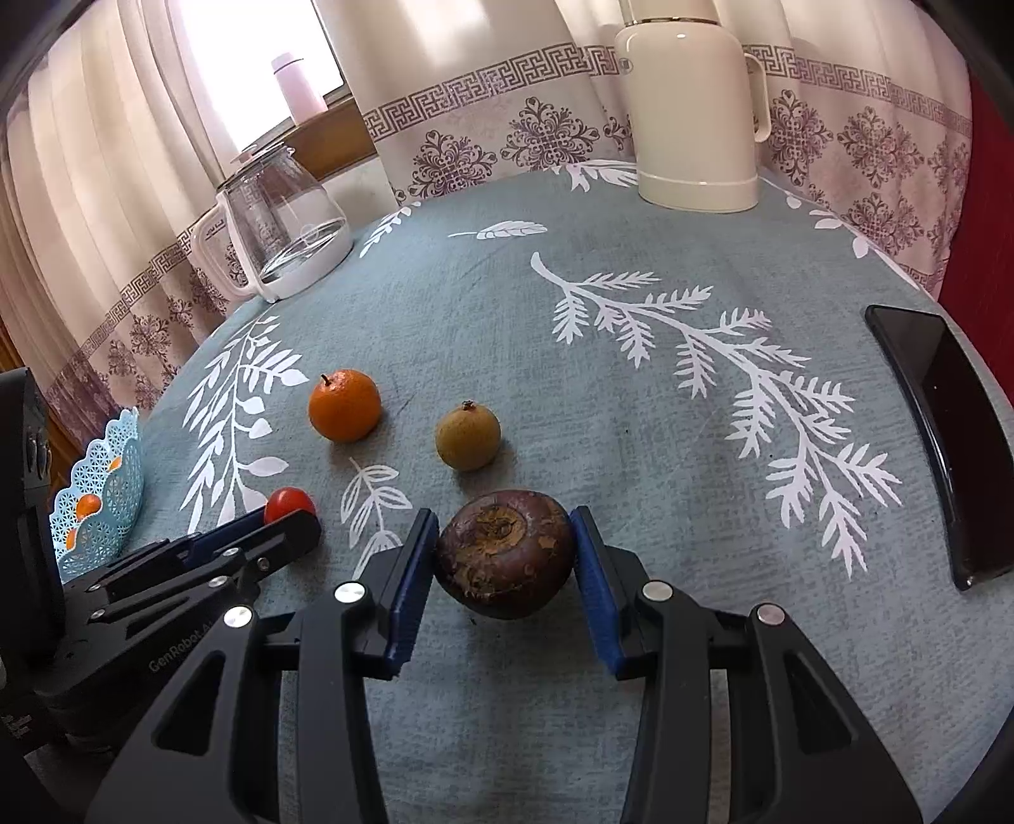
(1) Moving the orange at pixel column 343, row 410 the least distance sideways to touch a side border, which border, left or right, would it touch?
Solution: Left
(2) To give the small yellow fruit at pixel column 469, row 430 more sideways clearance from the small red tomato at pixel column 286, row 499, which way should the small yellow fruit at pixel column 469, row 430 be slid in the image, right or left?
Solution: Right
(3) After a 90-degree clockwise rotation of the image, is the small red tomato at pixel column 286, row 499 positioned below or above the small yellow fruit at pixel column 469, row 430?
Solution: Above
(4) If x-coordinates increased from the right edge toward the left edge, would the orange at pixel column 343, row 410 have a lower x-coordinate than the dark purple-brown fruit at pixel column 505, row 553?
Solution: No
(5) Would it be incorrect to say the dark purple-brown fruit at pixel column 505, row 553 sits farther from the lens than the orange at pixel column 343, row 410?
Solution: Yes
